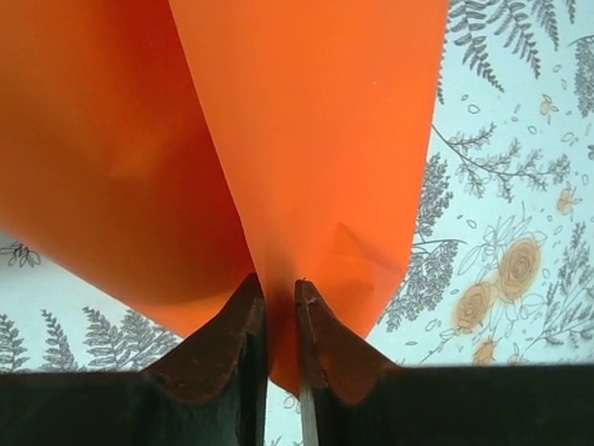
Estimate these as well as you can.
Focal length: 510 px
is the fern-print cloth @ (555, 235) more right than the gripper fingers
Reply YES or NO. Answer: YES
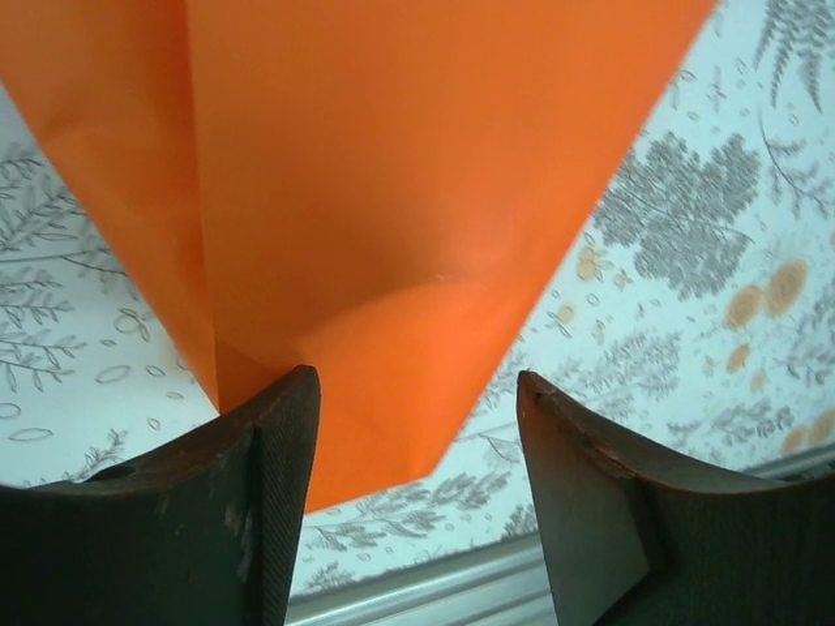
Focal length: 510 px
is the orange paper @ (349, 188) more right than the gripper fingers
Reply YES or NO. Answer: NO
